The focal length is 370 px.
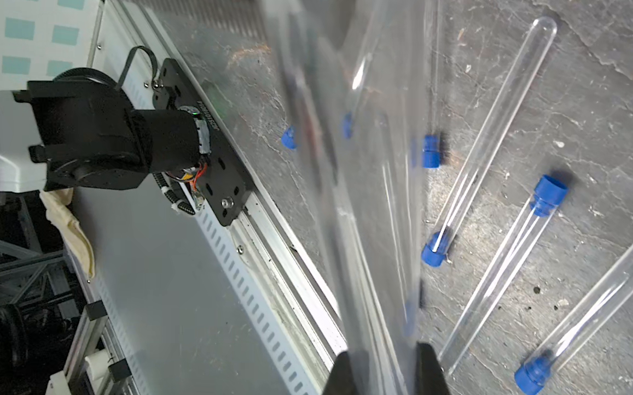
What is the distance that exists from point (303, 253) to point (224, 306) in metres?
0.163

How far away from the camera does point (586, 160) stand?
7.14 inches

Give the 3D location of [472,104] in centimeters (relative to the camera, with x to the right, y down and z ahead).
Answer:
(10.2, -5.7, 22.2)

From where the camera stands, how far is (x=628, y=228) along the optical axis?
0.566 ft

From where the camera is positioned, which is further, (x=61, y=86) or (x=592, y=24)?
(x=61, y=86)

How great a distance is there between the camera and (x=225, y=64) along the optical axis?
1.329 ft

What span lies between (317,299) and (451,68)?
232mm

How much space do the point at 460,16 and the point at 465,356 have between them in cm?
21.9

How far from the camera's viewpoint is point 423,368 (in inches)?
3.40

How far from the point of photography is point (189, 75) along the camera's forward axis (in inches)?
18.02

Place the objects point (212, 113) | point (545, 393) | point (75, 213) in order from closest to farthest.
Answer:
point (545, 393)
point (212, 113)
point (75, 213)

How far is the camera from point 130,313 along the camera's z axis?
68.9 centimetres

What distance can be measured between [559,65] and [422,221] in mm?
131

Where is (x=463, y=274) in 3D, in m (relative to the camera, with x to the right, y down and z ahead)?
(0.104, 0.050, 0.246)

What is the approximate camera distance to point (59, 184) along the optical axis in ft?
1.179

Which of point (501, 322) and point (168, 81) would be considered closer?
point (501, 322)

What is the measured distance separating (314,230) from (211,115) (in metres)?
0.187

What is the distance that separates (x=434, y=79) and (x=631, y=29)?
11.3cm

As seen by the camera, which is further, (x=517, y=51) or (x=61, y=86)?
(x=61, y=86)

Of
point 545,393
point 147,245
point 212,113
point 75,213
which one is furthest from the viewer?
point 75,213

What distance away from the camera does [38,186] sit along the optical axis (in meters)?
0.333

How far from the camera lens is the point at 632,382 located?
184mm

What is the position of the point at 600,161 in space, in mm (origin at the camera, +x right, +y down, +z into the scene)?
(156, -18, 177)
